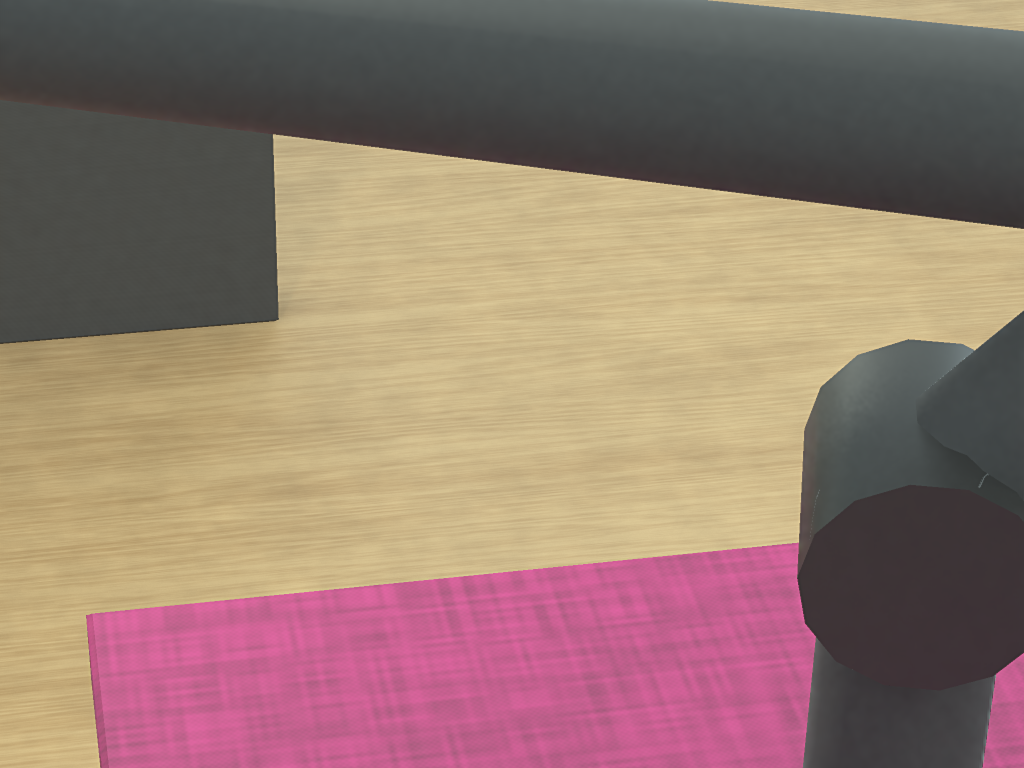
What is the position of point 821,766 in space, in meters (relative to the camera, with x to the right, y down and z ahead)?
(0.071, 0.088, 0.622)

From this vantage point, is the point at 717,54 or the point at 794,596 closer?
the point at 717,54

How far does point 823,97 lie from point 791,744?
0.28 meters

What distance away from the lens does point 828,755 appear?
0.62m

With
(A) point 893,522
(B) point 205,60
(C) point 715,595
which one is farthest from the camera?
(C) point 715,595

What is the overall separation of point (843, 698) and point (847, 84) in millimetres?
140

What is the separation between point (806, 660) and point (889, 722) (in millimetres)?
225

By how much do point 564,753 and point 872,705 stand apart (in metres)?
0.20

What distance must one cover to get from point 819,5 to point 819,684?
286.1 centimetres

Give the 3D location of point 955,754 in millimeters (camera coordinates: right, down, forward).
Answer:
(99, 83, 609)

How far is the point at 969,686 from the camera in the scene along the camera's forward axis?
1.965 ft

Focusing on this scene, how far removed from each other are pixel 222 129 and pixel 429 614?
1.81 m

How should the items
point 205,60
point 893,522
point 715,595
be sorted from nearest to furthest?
point 893,522 → point 205,60 → point 715,595

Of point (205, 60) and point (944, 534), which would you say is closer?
point (944, 534)

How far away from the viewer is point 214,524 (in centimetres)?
243.4

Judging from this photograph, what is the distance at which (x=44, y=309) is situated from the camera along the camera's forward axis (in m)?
2.67

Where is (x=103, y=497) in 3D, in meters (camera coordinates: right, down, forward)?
(-0.371, 0.103, 2.466)

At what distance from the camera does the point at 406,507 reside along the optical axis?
8.077 ft

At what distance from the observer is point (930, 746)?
60.4 centimetres

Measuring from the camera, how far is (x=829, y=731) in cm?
61.5

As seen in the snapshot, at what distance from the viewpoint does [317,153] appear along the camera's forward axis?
119.76 inches

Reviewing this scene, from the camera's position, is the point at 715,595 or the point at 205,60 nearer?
the point at 205,60

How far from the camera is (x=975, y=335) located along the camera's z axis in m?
2.74
